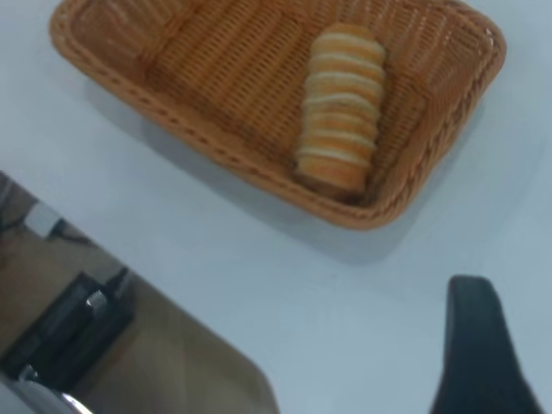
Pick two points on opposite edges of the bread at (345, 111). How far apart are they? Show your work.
True size: about 5.8 cm
Edges: (303, 105), (379, 116)
Apparent size = sqrt((379 - 303)^2 + (116 - 105)^2) = 77 px
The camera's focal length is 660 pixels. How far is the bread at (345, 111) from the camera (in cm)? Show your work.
Depth = focal length * true size / apparent size = 660 * 5.8 / 77 = 49.7 cm
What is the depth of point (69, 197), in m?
0.523
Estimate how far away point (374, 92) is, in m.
0.512
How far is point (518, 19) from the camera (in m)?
0.595
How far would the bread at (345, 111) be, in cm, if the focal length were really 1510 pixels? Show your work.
Depth = focal length * true size / apparent size = 1510 * 5.8 / 77 = 113.7 cm
